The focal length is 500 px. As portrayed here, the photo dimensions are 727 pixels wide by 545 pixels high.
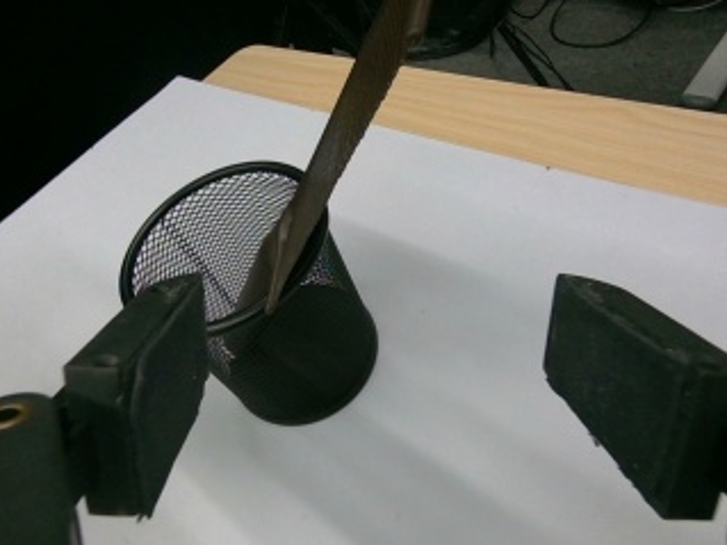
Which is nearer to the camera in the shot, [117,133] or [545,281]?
[545,281]

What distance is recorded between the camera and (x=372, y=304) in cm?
27.6

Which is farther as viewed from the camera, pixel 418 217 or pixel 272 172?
pixel 418 217

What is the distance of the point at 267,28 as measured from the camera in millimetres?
1370

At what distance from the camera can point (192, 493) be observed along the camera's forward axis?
23.6 cm

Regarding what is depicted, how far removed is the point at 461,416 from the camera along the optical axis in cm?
22.8

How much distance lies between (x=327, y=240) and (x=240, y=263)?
0.247 feet

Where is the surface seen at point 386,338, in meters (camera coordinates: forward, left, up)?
(0.262, -0.012, -0.035)

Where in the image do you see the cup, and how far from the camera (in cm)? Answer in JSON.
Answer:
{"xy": [301, 343], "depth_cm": 19.9}

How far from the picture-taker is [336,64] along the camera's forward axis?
48.1 cm

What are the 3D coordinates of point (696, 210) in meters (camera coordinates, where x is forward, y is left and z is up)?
(0.260, -0.168, 0.031)

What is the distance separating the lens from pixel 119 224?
1.249 feet

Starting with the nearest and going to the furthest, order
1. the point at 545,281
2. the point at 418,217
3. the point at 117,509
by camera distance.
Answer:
the point at 117,509
the point at 545,281
the point at 418,217

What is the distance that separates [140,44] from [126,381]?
4.013 ft

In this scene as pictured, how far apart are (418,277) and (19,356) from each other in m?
0.273

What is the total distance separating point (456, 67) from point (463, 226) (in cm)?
135.1

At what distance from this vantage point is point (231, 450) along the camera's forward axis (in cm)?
24.5

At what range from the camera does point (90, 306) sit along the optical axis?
13.14 inches
